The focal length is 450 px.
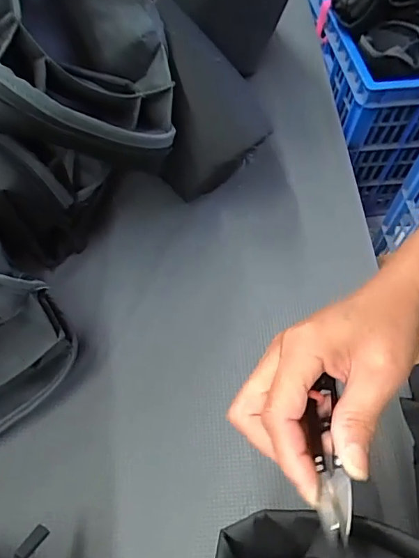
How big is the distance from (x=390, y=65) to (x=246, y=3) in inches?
24.92

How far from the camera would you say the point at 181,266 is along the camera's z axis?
477 mm

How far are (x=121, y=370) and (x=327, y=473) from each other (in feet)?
0.79

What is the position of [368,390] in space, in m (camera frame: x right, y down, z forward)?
(0.074, 0.052, 0.207)

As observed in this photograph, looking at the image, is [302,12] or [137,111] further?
[302,12]

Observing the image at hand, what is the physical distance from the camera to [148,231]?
0.47 m

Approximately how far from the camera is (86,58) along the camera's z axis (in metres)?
0.43

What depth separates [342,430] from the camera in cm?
20.6

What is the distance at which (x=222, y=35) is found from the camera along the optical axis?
0.67 metres

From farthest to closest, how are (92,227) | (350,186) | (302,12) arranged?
(302,12) → (350,186) → (92,227)

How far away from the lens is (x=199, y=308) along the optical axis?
46.4 centimetres

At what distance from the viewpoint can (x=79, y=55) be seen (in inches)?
16.85

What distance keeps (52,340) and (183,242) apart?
0.19 m

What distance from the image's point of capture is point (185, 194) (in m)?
0.48

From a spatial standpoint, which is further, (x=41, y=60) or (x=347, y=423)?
(x=41, y=60)

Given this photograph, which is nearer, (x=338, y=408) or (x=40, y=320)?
(x=338, y=408)

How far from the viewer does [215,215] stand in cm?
49.4

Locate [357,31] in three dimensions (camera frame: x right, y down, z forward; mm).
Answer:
(360, -596, 1153)

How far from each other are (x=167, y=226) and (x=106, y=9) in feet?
0.65

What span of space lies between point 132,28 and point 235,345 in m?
0.30

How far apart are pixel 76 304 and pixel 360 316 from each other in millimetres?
294

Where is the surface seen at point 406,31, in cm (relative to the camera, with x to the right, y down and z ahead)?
(46.1, -57.6, 111.3)

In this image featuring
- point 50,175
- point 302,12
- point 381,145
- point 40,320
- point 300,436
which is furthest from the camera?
point 381,145
